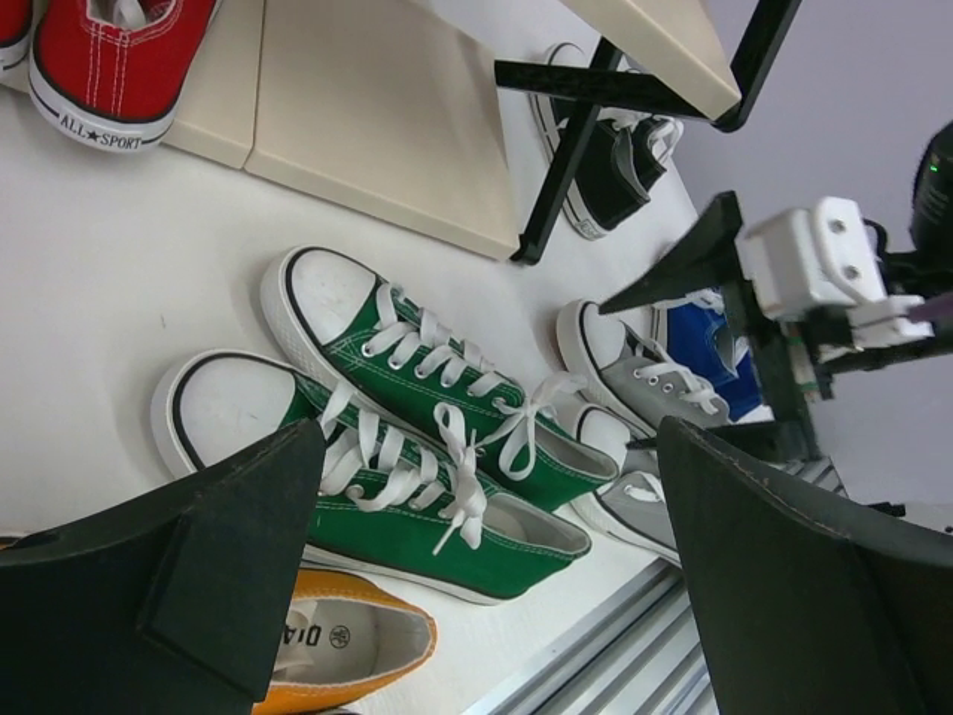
Horizontal move in the image needed to bring the green shoe at pixel (346, 326) to the grey shoe at pixel (633, 379): right.
the grey shoe at pixel (633, 379) is the destination; in depth from the camera, the green shoe at pixel (346, 326) goes farther
